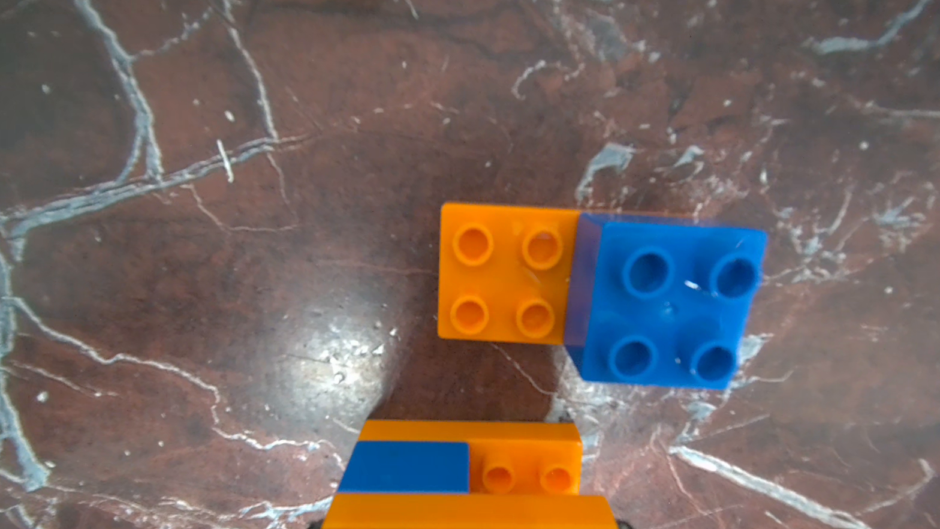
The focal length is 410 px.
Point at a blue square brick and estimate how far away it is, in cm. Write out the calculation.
Pixel: (665, 277)
Edge pixels: (655, 385), (673, 219)
Size in the image = √((673 − 655)² + (385 − 219)²) = 167 px
Real size ≈ 3.1 cm
Depth = focal length × real size / size in the image = 410 × 3.1 / 167 = 7.6 cm
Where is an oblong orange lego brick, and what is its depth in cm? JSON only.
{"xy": [526, 455], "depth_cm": 11.1}
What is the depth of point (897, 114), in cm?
9.7
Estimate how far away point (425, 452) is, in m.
0.107
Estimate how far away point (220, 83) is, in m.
0.097
